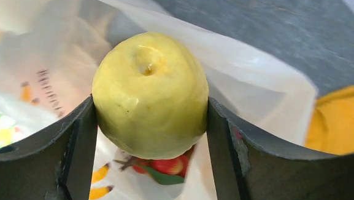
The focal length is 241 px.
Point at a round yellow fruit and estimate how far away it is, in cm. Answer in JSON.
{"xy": [150, 95], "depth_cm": 11.9}
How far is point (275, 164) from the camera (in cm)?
6.2
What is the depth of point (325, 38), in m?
0.446
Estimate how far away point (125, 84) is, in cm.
12.2
